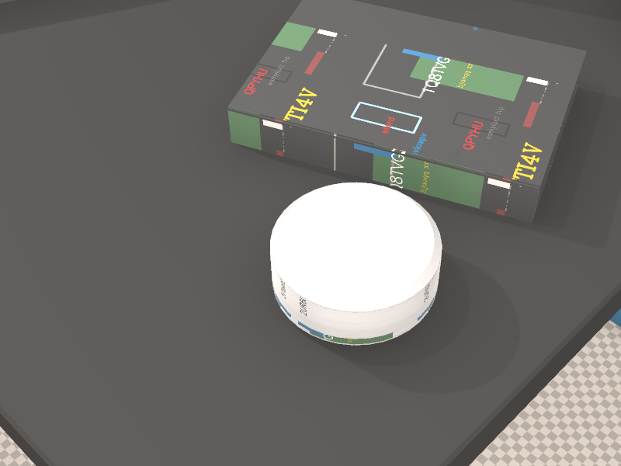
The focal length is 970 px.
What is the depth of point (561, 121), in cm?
54.0
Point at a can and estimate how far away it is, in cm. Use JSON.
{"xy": [355, 262], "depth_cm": 46.4}
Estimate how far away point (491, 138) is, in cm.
53.2
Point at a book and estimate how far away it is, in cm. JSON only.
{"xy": [411, 103], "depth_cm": 55.3}
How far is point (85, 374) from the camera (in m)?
0.465
